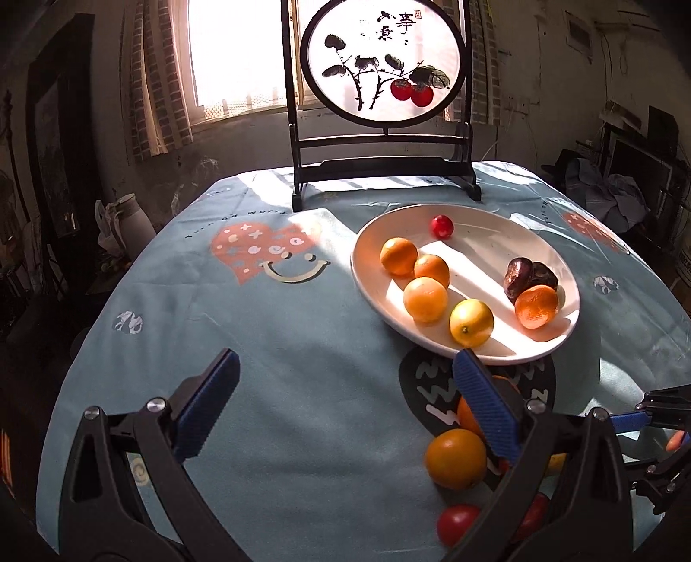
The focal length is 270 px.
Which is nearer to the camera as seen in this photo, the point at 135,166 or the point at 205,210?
the point at 205,210

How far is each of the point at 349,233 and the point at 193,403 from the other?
31.7 centimetres

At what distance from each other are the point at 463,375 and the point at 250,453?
149 mm

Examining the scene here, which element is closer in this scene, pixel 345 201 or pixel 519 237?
pixel 519 237

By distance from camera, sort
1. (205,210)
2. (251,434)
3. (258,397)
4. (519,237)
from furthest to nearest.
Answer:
(205,210), (519,237), (258,397), (251,434)

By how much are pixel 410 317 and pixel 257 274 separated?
0.18 meters

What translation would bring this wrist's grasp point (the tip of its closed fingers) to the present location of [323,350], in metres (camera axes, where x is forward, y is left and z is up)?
(0.085, 0.018, -0.029)

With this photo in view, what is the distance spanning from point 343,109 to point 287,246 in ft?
0.98

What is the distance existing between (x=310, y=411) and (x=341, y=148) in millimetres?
1049

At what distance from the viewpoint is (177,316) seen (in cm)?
24.1

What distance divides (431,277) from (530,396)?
0.14 m

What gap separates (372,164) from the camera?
0.48 metres

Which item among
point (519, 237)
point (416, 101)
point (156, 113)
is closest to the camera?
point (519, 237)

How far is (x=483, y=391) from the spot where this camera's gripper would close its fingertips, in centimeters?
7.1

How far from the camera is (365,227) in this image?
30.6 centimetres

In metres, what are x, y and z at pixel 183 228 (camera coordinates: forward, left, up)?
(0.396, 0.282, 0.080)

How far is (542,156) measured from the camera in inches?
39.88

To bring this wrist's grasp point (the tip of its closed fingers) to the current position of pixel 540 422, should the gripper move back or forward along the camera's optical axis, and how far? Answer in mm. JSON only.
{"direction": "back", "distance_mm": 77}

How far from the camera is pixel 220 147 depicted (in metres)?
0.96

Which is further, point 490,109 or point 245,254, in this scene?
point 490,109

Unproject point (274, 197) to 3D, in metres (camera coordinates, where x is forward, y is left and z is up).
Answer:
(0.492, 0.140, 0.150)

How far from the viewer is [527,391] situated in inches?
6.51

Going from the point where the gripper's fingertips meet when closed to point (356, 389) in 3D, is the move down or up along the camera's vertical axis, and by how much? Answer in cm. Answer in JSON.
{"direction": "down", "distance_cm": 5.2}

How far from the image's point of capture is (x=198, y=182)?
3.040ft

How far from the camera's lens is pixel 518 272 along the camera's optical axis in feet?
0.71

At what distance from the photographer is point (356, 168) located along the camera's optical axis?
486mm

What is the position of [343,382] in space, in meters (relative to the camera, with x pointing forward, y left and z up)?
(0.191, 0.001, -0.082)
